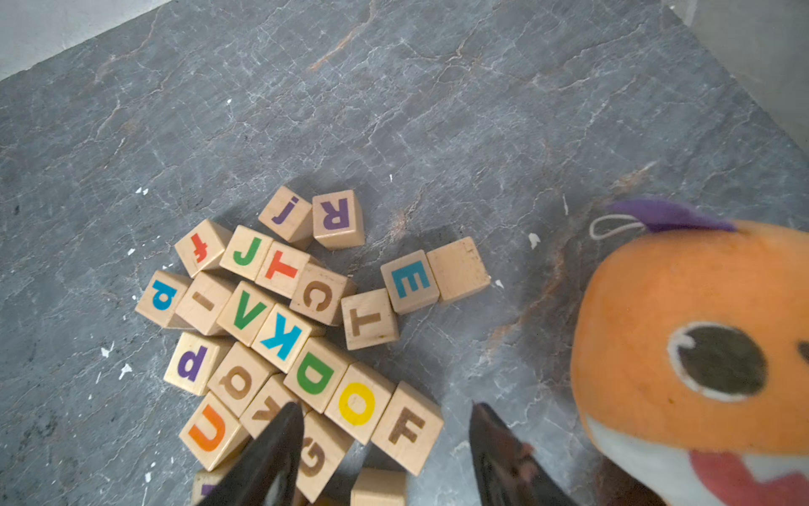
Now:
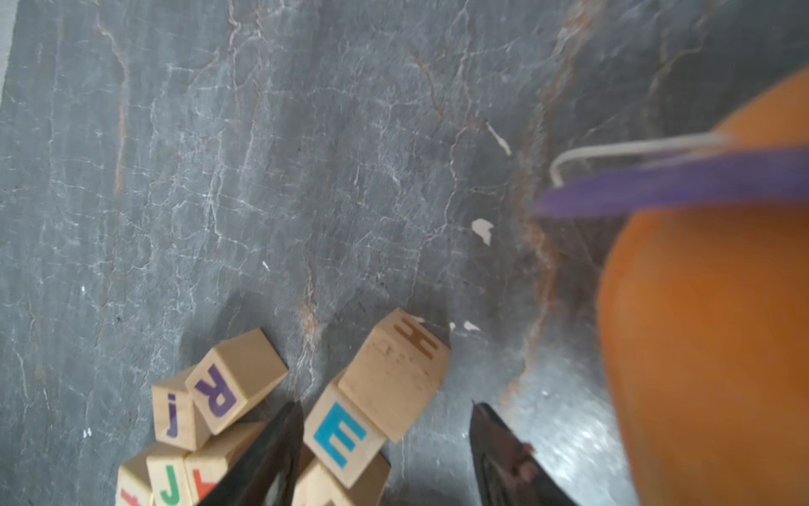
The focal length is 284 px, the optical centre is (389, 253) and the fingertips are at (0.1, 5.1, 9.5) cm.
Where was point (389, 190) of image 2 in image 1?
[495, 189]
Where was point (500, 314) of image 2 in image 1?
[519, 286]
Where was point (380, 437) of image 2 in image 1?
[437, 292]
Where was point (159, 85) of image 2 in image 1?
[387, 43]
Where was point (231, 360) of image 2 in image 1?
[356, 204]
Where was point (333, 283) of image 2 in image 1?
[429, 214]
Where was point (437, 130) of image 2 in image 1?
[538, 180]
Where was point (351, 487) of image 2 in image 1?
[398, 313]
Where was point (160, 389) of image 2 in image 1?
[287, 190]
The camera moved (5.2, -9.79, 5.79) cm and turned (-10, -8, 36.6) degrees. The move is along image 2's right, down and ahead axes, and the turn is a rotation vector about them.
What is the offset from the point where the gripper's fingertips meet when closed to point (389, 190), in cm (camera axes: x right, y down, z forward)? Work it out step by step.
In image 1: (495, 189)
Lens distortion: small
Corrected for the turn = (495, 189) rotated by (10, 8, -36.6) degrees = (465, 60)
Parallax in y = 60 − 190 = -130 px
Pixels from centre = 60 − 253 = -193 px
Depth = (focal length × move down − pixels from centre × move ahead) / parallax = (284 × (-9.79) − (-193) × 5.79) / (-130) = (-2780.36 − (-1117.47)) / (-130) = -1662.89 / (-130) = 12.8 cm
Right of the camera = (x − centre x) × depth / focal length = (389 − 389) × 12.8 / 284 = 0.0 cm
Down from the camera = (y − centre y) × depth / focal length = (190 − 253) × 12.8 / 284 = -2.8 cm
Offset = (right, down, depth) − fingertips = (0.0, -2.8, 12.8) − (0.1, 5.1, 9.5) = (-0.1, -7.9, 3.3) cm
Would the fingertips close on that exact spot? no
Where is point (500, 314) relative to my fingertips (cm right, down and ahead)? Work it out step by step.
In image 1: (519, 286)
Lens distortion: small
Corrected for the turn = (519, 286) rotated by (10, 8, -36.6) degrees = (549, 135)
Parallax in y = 135 − 314 = -179 px
Pixels from centre = 135 − 253 = -118 px
Depth = (focal length × move down − pixels from centre × move ahead) / parallax = (284 × (-9.79) − (-118) × 5.79) / (-179) = (-2780.36 − (-683.22)) / (-179) = -2097.14 / (-179) = 11.7 cm
Right of the camera = (x − centre x) × depth / focal length = (500 − 389) × 11.7 / 284 = 4.6 cm
Down from the camera = (y − centre y) × depth / focal length = (314 − 253) × 11.7 / 284 = 2.5 cm
Offset = (right, down, depth) − fingertips = (4.6, 2.5, 11.7) − (0.1, 5.1, 9.5) = (4.5, -2.6, 2.2) cm
Would the fingertips close on that exact spot? no
